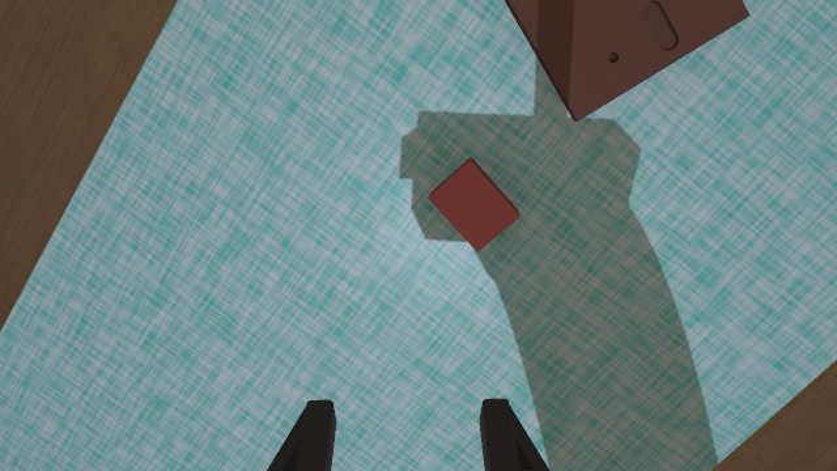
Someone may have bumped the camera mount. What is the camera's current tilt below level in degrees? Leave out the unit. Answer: 75
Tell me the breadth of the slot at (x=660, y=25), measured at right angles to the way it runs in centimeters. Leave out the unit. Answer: 1.1
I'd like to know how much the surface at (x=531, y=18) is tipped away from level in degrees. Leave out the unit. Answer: 0
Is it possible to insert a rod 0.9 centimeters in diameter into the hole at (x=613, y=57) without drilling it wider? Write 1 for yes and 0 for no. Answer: 0
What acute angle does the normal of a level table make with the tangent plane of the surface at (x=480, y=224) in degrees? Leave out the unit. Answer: 90
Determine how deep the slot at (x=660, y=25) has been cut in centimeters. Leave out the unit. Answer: 0.6
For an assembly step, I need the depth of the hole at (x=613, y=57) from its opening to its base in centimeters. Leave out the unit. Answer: 1.1
